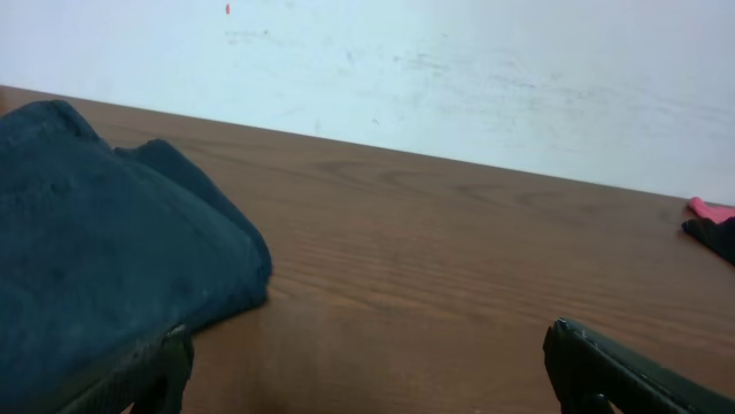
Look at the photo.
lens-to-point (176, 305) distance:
25.0 cm.
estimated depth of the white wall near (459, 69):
54.1 cm.
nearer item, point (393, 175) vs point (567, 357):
Point (567, 357).
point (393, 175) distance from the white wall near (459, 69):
18.2 cm.
